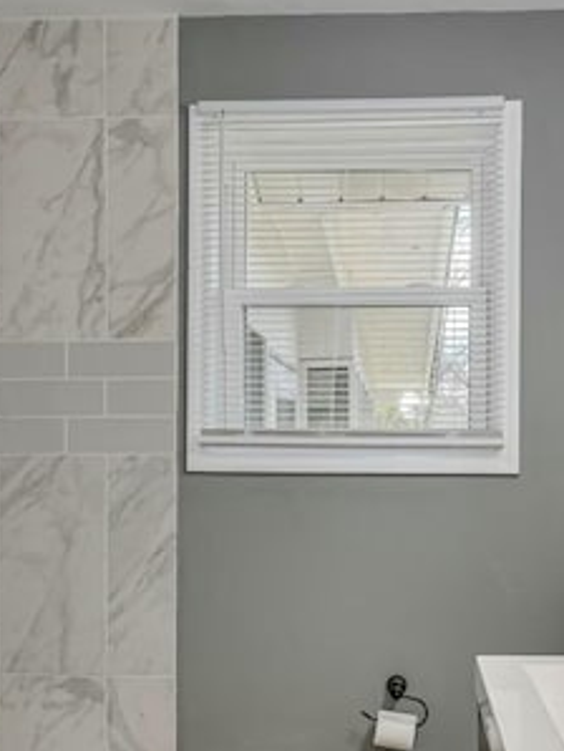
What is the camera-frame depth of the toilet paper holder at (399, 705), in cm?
235.4
